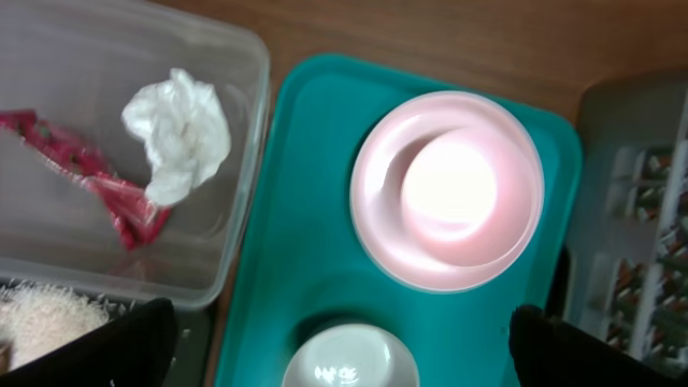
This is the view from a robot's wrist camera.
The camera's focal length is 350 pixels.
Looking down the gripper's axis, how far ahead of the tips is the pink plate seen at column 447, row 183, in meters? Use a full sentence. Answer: Moving straight along its axis, the tool tip reaches the level of the pink plate seen at column 447, row 183 after 0.240 meters.
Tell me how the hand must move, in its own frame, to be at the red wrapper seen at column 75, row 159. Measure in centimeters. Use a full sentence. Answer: In the end effector's own frame, reaching the red wrapper seen at column 75, row 159 takes a move of 21.7 centimeters to the left, 2.5 centimeters down and 19.1 centimeters forward.
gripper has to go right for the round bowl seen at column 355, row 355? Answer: Yep.
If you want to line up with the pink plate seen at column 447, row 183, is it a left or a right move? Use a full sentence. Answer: With respect to the fingers, the pink plate seen at column 447, row 183 is located on the right.
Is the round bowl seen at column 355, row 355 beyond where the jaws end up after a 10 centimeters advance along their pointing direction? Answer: Yep.
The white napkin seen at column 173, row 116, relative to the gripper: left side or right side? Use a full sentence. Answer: Measured against the claw, the white napkin seen at column 173, row 116 lies left.
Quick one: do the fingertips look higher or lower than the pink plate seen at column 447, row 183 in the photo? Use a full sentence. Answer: In the photo, the fingertips appear lower than the pink plate seen at column 447, row 183.
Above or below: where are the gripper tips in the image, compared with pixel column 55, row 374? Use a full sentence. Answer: In the image, the gripper tips are above pixel column 55, row 374.
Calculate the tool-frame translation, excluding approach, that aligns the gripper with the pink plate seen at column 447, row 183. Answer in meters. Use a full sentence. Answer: Aligning the claw with the pink plate seen at column 447, row 183 in the gripper's own frame takes 0.100 meters to the right and 0.068 meters down.
